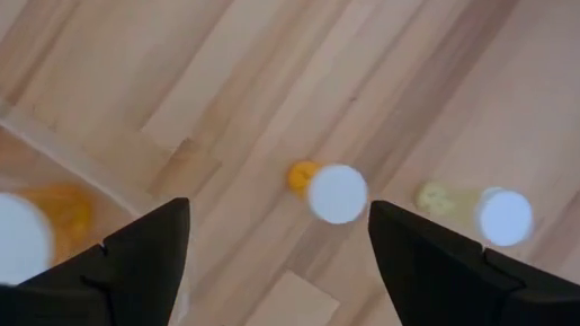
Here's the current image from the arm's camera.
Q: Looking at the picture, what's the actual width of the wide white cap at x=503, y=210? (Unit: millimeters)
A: 28 millimeters
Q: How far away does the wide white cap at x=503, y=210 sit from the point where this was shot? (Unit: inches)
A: 6.6 inches
